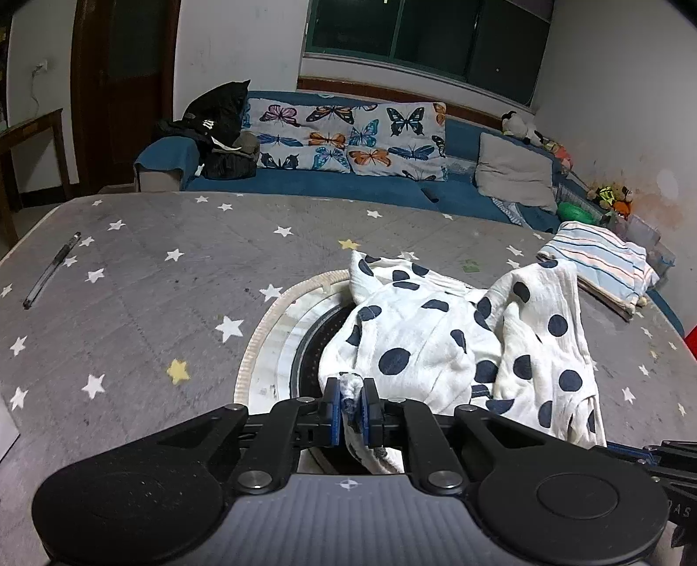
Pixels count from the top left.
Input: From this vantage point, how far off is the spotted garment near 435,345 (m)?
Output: 0.202 m
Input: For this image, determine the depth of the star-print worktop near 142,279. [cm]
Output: 29.9 cm
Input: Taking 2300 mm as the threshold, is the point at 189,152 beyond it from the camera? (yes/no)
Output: no
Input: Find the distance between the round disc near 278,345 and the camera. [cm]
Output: 26.4 cm
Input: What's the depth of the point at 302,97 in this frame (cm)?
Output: 163.6 cm
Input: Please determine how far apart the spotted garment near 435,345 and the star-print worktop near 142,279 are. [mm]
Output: 294 mm
